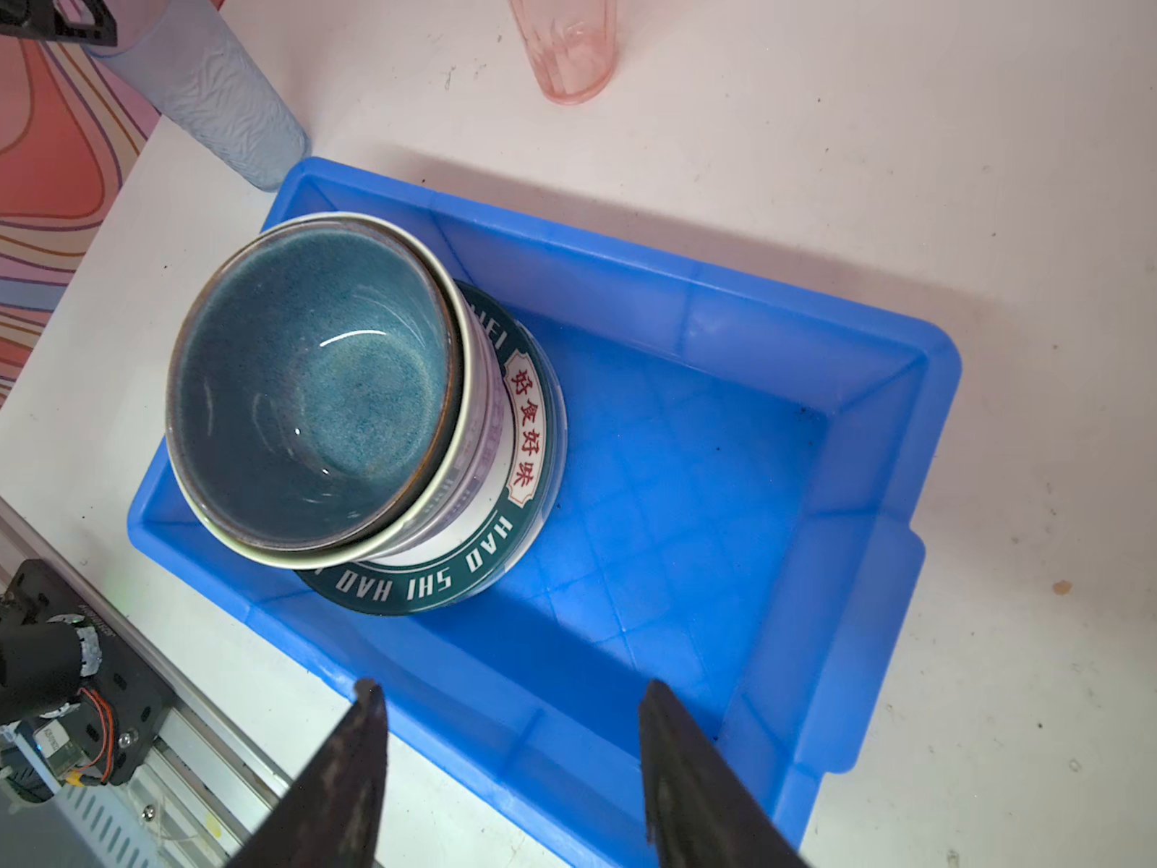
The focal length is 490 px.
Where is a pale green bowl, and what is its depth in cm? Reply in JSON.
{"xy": [330, 563], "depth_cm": 20.2}
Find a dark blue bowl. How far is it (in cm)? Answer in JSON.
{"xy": [313, 377], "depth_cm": 27.7}
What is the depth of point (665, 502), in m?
0.296
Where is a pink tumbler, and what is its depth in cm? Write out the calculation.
Pixel: (566, 53)
Opposite edges: (526, 52), (619, 52)
Apparent span = 619 - 526 = 93 px
True span ~ 6.7 cm
Depth = focal length * true span / apparent span = 490 * 6.7 / 93 = 35.3 cm
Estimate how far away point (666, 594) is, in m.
0.286
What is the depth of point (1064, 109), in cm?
28.5
